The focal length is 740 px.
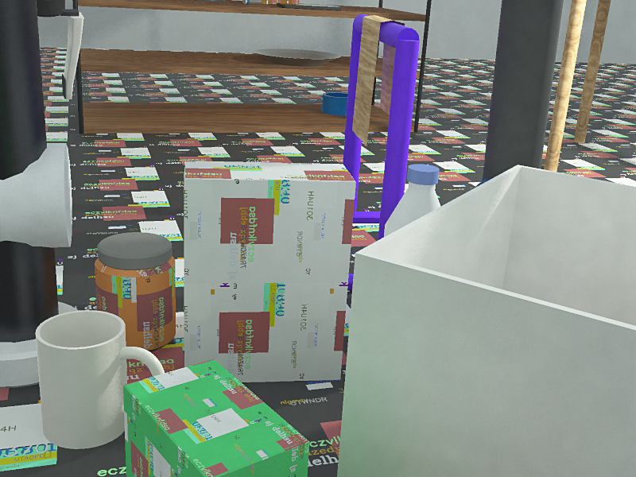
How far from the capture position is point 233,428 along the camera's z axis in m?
0.383

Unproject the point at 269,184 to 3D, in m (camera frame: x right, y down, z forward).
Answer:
(-0.043, -0.048, 0.646)

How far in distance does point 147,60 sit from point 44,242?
1.192 meters

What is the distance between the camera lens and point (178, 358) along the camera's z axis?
747mm

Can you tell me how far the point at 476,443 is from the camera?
0.427 metres

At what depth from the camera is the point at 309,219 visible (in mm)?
663

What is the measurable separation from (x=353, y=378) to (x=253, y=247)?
230 millimetres

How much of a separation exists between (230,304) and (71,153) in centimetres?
95.4

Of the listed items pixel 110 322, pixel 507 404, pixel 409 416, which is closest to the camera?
pixel 507 404

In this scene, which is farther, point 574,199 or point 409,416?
point 574,199

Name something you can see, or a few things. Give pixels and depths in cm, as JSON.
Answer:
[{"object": "jar", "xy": [138, 286], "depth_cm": 72.0}, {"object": "box", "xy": [267, 267], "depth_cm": 67.3}, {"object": "mug", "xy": [85, 377], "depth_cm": 57.9}]

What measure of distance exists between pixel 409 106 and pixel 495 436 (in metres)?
0.520

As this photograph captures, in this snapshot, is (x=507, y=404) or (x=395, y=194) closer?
(x=507, y=404)

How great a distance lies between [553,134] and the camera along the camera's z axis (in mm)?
1578

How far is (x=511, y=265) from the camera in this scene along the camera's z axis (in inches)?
27.65

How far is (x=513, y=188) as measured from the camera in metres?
0.669

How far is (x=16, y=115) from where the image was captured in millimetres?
618

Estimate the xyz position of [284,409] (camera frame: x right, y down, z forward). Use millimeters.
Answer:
(-31, 156, 671)
